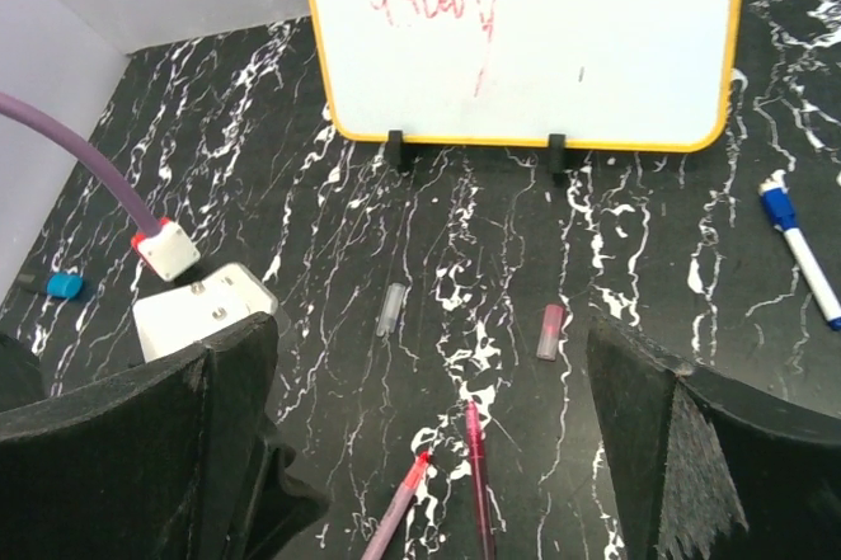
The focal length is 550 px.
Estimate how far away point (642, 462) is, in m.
0.106
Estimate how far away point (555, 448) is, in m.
0.368
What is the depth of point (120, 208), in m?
0.649
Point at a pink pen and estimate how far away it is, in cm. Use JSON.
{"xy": [405, 490], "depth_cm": 38.1}
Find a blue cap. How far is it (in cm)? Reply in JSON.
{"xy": [775, 198], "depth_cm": 38.2}
